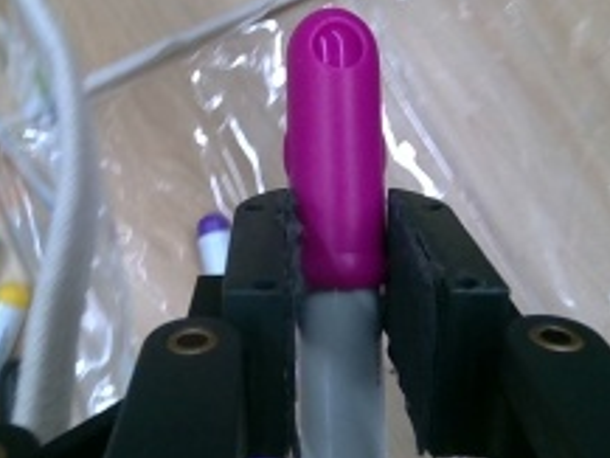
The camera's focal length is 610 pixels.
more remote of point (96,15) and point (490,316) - Point (96,15)
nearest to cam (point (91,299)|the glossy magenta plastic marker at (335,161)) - The glossy magenta plastic marker at (335,161)
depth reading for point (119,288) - 27.0 centimetres
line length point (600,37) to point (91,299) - 28.3 centimetres
